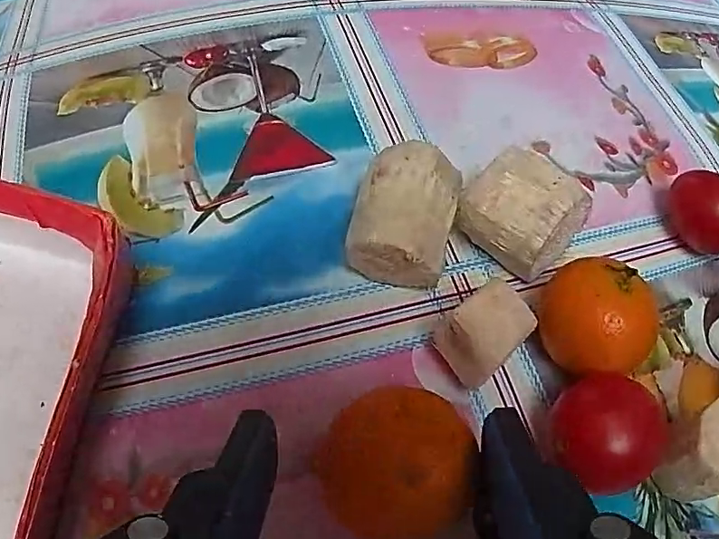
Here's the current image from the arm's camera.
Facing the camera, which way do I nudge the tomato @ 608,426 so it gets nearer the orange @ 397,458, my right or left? right
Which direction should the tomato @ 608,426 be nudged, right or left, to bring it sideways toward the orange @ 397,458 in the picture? left
